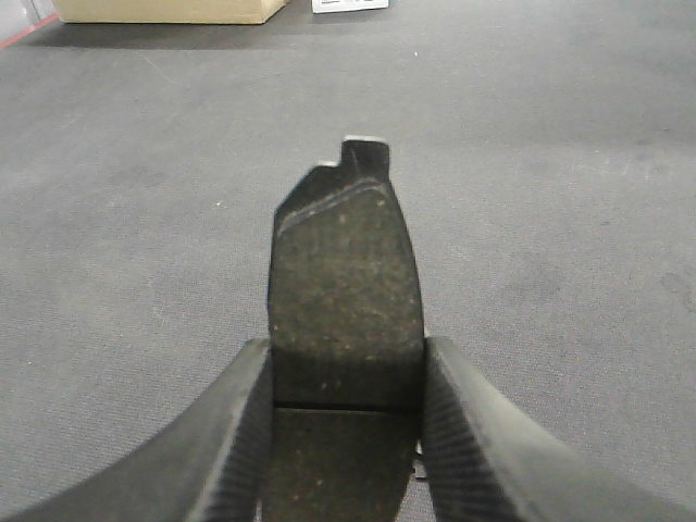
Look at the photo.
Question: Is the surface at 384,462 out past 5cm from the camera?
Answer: Yes

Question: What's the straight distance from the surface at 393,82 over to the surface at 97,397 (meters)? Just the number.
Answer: 0.548

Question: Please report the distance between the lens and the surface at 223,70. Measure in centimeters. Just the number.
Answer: 83.9

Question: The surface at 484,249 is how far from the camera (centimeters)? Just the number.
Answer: 46.9

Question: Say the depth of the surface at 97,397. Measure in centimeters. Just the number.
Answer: 39.3

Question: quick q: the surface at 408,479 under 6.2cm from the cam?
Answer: No

